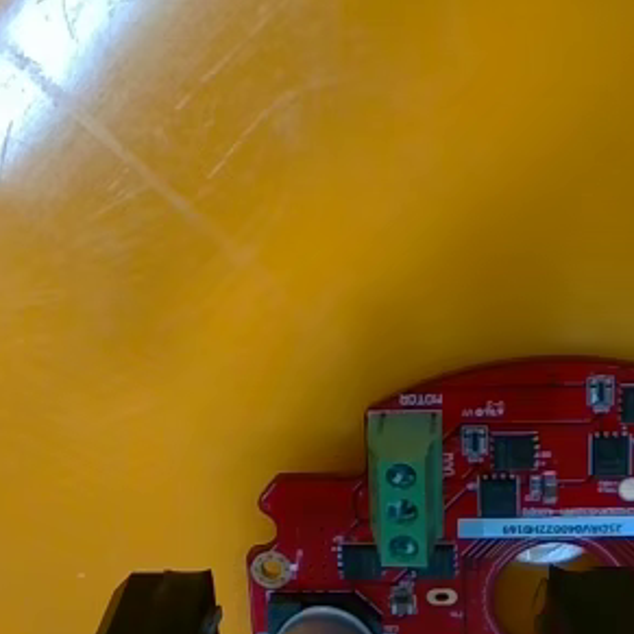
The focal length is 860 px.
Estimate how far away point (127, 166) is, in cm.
11.5
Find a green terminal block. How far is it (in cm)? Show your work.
Location: (406, 462)
Opposite edges: (404, 412), (404, 567)
Size in the image = 567 - 412 = 155 px
Real size: about 2.0 cm
Distance = focal length * real size / size in the image = 860 * 2.0 / 155 = 11.1 cm
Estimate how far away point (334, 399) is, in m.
0.125
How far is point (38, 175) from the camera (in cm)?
11.6
